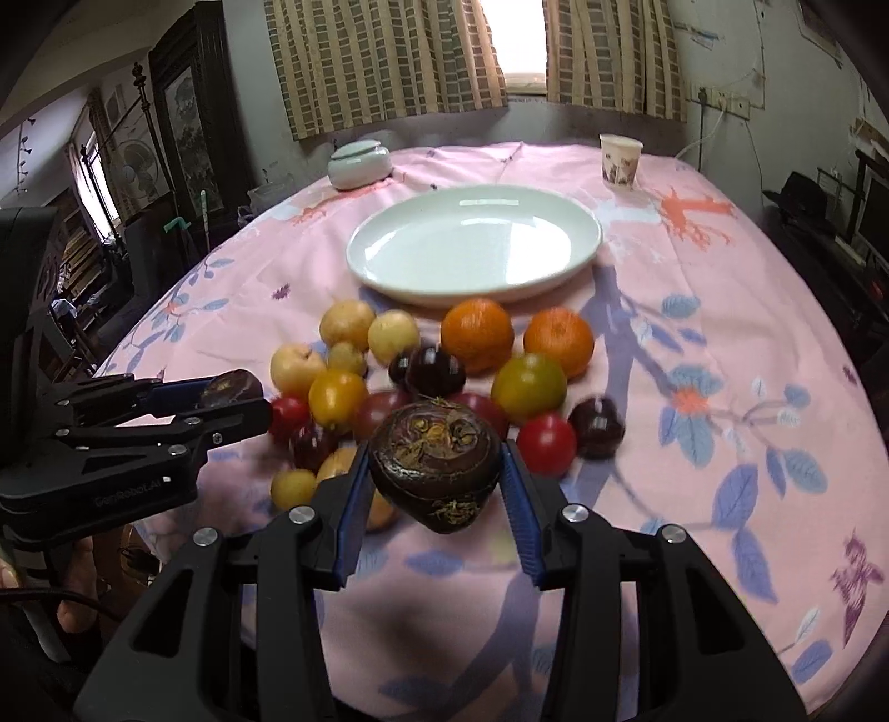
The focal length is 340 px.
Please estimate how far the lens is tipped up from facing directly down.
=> around 45°
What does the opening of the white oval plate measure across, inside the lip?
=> around 0.245 meters
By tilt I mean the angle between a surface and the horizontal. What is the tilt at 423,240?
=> around 3°
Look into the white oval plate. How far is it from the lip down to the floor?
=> around 0.029 meters
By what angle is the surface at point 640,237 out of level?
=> around 0°
